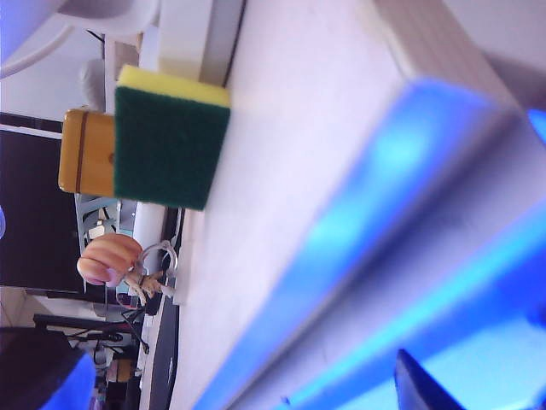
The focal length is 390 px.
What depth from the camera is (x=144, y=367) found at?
1170 mm

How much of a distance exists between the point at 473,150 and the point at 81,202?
802 mm

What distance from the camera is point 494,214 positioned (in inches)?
3.15

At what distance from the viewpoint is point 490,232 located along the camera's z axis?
8.1 cm

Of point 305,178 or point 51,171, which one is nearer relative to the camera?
point 305,178

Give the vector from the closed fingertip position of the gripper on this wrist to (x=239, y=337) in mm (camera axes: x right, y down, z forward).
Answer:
(-7, 17, 61)

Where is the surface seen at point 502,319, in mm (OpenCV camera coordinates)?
(51, 26, 88)

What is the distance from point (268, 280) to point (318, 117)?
0.057 meters

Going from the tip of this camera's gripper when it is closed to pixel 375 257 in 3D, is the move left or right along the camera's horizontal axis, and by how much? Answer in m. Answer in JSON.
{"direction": "right", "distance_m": 0.037}

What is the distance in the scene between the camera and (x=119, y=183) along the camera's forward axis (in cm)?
28.9

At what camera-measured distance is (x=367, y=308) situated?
4.65 inches

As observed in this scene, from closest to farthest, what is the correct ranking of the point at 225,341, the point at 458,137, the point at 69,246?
1. the point at 458,137
2. the point at 225,341
3. the point at 69,246

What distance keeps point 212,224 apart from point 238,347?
11.5cm

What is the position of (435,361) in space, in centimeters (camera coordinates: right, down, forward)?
(4.2, 4.2, 10.4)

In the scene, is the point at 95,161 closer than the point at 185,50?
No

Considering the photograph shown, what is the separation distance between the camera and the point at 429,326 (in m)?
0.103

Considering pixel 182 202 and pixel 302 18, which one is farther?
pixel 182 202

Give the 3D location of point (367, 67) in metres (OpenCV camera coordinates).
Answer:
(0.018, -0.028, 0.081)

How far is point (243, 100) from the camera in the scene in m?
0.213

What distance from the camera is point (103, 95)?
1.786 feet

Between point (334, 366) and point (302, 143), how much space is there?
0.080 metres

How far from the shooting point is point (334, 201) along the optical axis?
90 mm

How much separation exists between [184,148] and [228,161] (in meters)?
0.045

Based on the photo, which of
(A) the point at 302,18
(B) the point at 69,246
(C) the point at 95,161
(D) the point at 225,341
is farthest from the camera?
(B) the point at 69,246

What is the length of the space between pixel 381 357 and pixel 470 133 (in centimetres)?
7.5

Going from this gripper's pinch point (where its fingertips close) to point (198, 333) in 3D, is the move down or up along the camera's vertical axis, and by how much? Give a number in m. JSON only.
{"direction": "down", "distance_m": 0.051}

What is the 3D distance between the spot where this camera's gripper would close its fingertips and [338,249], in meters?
0.037
